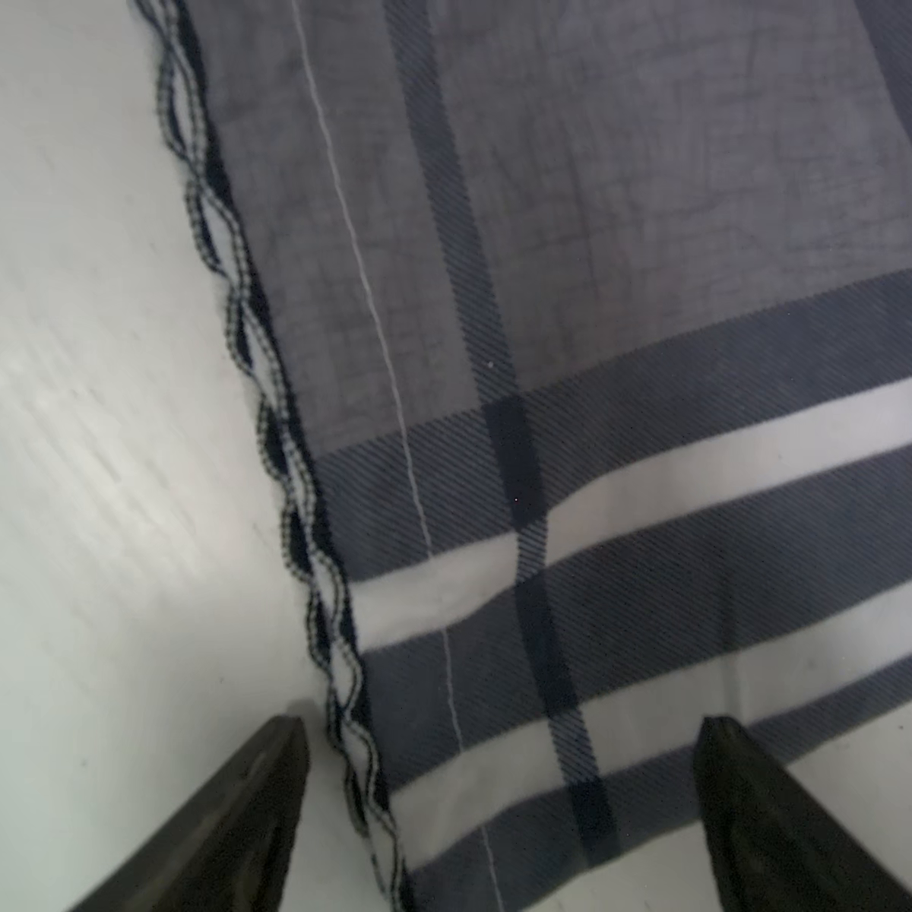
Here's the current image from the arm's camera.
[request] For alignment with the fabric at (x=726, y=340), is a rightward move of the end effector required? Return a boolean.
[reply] True
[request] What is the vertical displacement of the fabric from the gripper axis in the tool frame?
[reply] Up 6.0 centimetres
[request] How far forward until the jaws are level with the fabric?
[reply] 4.6 centimetres
